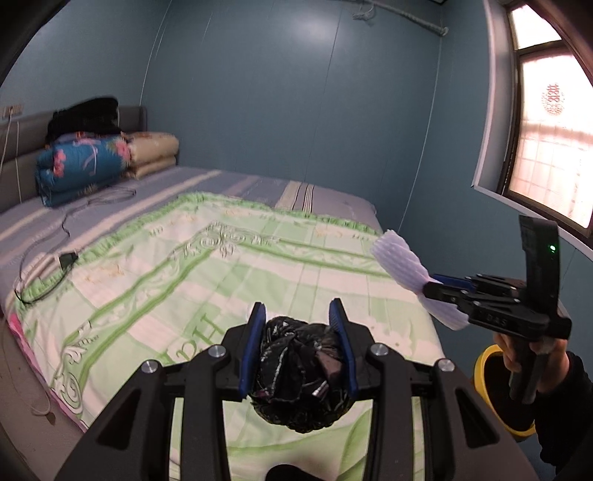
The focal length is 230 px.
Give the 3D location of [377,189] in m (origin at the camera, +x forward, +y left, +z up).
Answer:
(1.690, -0.645, 0.492)

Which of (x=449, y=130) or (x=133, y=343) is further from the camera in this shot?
(x=449, y=130)

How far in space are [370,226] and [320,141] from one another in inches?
35.32

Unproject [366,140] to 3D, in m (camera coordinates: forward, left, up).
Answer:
(1.534, -0.534, 0.850)

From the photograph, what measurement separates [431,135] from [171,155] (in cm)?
214.8

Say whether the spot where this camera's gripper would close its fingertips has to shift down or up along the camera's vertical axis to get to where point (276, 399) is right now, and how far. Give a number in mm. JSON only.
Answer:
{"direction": "down", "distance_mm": 28}

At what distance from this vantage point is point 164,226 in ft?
2.181

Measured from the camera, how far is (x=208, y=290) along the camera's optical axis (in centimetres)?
46.2

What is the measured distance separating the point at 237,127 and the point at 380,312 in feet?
5.811

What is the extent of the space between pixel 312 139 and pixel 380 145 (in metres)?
0.524

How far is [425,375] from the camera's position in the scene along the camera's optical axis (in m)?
0.067

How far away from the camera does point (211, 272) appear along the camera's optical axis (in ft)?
1.699

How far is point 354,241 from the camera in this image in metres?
0.773

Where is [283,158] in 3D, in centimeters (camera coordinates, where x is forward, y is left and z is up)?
(170.3, 10.3, 74.4)

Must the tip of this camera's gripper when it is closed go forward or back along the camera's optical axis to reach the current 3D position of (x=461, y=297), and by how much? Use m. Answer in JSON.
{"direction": "forward", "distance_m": 0.045}

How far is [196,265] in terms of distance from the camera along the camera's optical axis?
0.527 metres

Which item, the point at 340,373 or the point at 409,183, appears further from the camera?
the point at 409,183

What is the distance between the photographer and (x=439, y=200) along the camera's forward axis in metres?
1.173

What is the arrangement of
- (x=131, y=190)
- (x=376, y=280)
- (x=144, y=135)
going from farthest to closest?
(x=144, y=135) → (x=131, y=190) → (x=376, y=280)

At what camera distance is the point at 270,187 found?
1482 mm

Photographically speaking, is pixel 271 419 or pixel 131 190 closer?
pixel 271 419

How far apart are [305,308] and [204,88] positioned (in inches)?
79.43

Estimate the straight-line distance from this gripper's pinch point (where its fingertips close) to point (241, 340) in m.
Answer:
0.046

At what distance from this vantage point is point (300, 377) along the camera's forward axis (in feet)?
0.291

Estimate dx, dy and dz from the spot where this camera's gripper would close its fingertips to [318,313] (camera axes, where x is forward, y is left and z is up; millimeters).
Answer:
(330, -45, -94)

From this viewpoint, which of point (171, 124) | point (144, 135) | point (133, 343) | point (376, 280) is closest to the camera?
point (133, 343)

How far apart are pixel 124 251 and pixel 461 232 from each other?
4.429 ft
